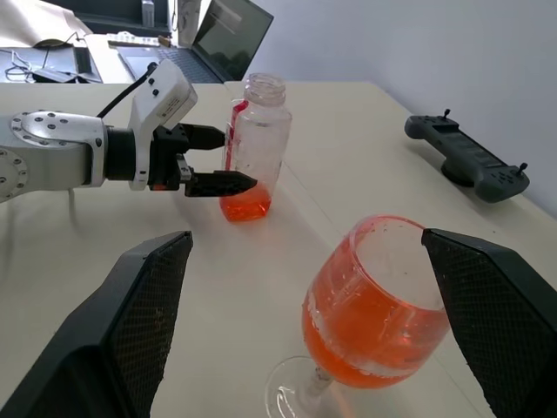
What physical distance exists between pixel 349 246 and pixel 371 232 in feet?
0.065

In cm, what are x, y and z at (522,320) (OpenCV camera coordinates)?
(4.6, 2.1, 6.3)

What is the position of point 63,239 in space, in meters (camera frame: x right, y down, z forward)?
(-0.200, 0.031, 0.325)

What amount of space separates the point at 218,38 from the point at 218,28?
1.47 inches

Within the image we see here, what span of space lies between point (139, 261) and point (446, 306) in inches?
3.11

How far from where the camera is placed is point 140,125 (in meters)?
0.293

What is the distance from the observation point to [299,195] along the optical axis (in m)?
0.457

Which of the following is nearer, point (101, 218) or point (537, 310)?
point (537, 310)

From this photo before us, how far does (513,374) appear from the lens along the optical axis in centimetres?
6.6

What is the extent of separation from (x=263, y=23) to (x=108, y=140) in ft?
2.397

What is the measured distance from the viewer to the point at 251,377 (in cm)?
27.0

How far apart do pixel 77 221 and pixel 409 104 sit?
69.6cm

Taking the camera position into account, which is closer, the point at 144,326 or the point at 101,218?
the point at 144,326

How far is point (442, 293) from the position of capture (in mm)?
95

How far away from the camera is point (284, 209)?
429mm

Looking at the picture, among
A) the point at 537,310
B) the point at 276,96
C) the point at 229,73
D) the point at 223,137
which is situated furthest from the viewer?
the point at 229,73

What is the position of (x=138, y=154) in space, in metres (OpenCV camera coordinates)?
(-0.122, -0.047, 0.309)

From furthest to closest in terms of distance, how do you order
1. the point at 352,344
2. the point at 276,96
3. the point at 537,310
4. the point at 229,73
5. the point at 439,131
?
the point at 229,73, the point at 439,131, the point at 276,96, the point at 352,344, the point at 537,310

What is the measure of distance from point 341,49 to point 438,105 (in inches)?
13.12

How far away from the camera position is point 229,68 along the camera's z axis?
960 mm

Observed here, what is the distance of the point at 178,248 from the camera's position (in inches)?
3.62

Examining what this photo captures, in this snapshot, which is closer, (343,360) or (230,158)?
(343,360)

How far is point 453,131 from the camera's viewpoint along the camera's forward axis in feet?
1.957
